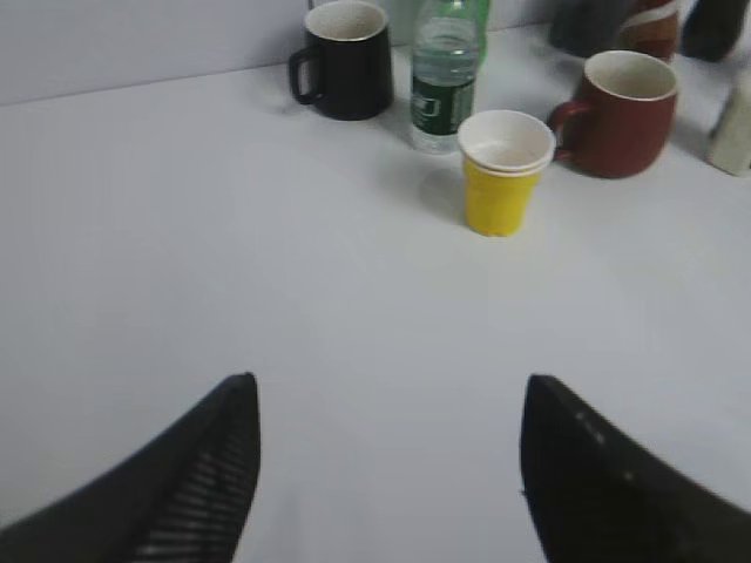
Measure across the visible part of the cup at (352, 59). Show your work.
Actual size ≈ 10.0 cm
Edges: (287, 63), (389, 57)
Size in the image = √((389 − 287)² + (63 − 57)²) = 102 px
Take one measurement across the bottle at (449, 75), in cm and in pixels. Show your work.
Actual size ≈ 5.3 cm
Edges: (414, 74), (474, 77)
Size in the image = √((474 − 414)² + (77 − 74)²) = 60 px
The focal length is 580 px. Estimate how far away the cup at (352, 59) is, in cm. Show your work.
Depth = focal length × actual size ÷ size in the image = 580 × 10.0 ÷ 102 = 56.9 cm
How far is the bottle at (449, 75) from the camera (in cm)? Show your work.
Depth = focal length × actual size ÷ size in the image = 580 × 5.3 ÷ 60 = 51.2 cm
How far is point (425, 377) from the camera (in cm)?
39.2
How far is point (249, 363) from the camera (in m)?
0.400
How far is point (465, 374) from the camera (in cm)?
39.2
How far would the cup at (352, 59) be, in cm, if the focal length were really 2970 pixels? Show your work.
Depth = focal length × actual size ÷ size in the image = 2970 × 10.0 ÷ 102 = 291.2 cm
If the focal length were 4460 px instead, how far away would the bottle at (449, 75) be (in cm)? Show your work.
Depth = focal length × actual size ÷ size in the image = 4460 × 5.3 ÷ 60 = 394.0 cm
